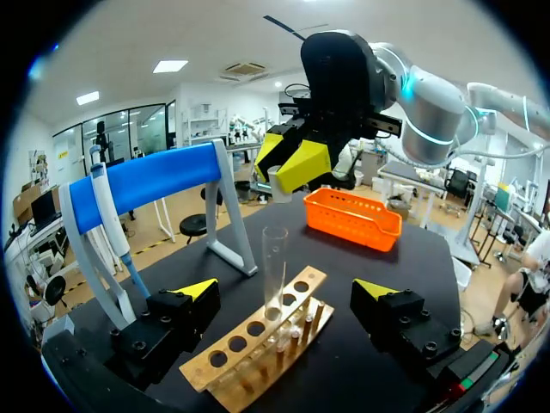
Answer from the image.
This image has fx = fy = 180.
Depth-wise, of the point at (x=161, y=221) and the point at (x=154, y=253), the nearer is the point at (x=154, y=253).
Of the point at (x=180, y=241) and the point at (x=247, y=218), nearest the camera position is the point at (x=247, y=218).
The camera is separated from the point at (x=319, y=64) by 0.13 m.
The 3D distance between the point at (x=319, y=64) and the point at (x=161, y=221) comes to 2.67 m.
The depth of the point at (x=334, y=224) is 0.50 m.
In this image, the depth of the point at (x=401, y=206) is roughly 1.93 m.
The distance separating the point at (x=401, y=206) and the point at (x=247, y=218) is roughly 2.07 m.
